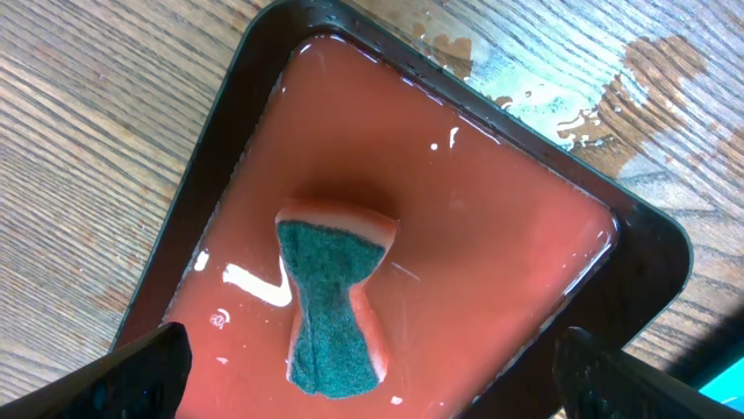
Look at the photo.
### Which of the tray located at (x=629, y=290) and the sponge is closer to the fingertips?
The sponge.

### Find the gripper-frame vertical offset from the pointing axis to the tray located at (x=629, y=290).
Down 0.037 m.

